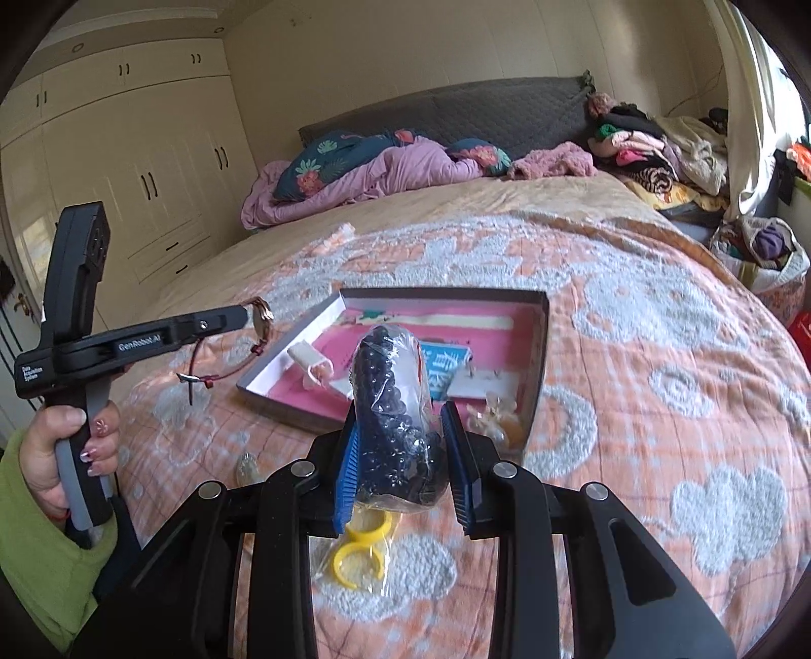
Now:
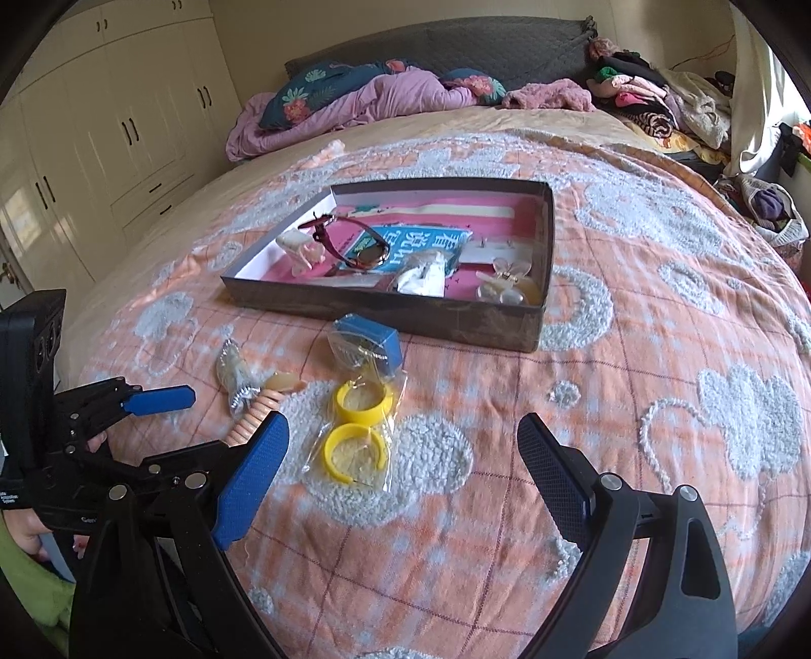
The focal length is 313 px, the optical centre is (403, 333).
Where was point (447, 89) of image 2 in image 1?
[454, 161]
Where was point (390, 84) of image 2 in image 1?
[399, 157]
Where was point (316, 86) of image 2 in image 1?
[327, 158]
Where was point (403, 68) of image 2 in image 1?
[411, 139]
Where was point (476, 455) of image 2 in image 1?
[459, 571]
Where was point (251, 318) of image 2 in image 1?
[265, 428]
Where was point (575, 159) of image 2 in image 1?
[577, 243]
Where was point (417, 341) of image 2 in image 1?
hidden
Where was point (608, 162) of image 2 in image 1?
[609, 243]
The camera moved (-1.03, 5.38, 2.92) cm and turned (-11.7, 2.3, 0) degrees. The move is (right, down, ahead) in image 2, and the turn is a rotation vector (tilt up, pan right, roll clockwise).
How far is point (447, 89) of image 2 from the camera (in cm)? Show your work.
Same point in image 1: (454, 161)
Lens distortion: too large to triangulate
Depth ≈ 116.6 cm
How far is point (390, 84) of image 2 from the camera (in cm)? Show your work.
Same point in image 1: (399, 157)
Lens distortion: too large to triangulate
Depth ≈ 111.3 cm
